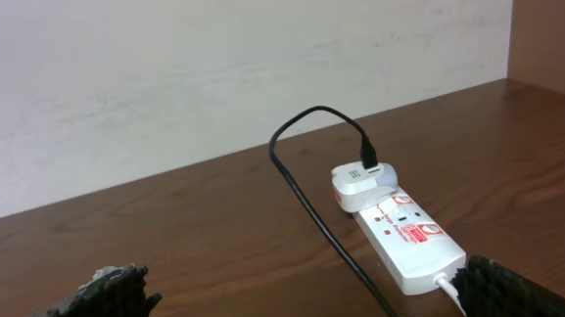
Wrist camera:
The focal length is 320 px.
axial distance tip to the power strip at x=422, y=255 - 5.9 inches
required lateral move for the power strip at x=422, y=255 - right
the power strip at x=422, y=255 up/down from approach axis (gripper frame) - 4.3 inches down
